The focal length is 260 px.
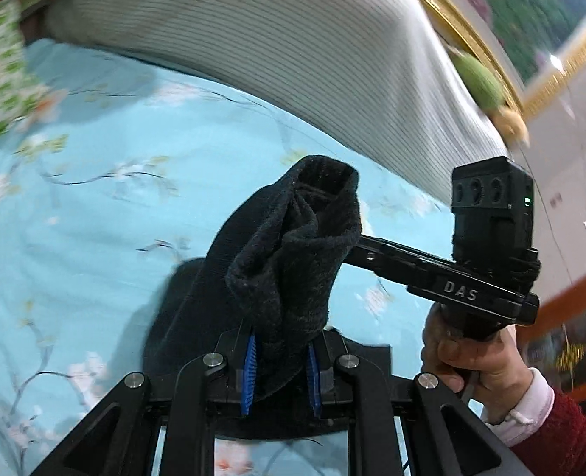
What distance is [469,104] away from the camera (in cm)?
53.7

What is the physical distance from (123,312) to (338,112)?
50.2cm

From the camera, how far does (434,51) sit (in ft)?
1.342

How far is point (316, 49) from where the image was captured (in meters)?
0.363

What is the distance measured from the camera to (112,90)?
311 millimetres

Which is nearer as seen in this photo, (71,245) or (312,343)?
(312,343)

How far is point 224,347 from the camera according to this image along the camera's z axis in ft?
0.282

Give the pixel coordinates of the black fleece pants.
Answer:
(287,264)

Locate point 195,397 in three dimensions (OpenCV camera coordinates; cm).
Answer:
(-2.6, 4.4, 5.8)

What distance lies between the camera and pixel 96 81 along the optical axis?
0.296 metres

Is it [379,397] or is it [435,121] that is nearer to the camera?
[379,397]

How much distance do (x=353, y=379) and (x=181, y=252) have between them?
0.921 feet

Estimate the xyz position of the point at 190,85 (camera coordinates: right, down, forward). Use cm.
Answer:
(-18.2, -27.9, 39.2)

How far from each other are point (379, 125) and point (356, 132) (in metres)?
0.056

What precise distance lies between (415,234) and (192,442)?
0.659 metres

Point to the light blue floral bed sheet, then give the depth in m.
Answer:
(74, 221), 0.235 m

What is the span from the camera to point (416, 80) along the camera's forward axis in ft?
1.430

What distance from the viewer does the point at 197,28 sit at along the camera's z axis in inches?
13.25

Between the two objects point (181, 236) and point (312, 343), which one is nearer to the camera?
point (312, 343)

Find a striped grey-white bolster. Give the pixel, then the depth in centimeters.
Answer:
(287, 43), 36.4 centimeters
